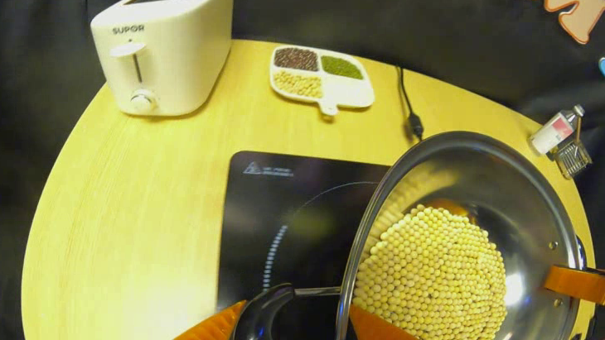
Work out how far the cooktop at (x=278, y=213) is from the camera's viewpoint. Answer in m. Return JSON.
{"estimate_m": 0.189}

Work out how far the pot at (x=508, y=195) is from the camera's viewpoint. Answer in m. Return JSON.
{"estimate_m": 0.178}

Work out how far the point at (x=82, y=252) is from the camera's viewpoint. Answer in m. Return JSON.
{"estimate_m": 0.174}

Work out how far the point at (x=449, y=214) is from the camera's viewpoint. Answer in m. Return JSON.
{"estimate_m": 0.197}

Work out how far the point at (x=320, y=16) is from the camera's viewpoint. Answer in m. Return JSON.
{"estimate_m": 0.368}

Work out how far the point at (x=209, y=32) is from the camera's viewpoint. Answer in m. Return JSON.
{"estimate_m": 0.230}

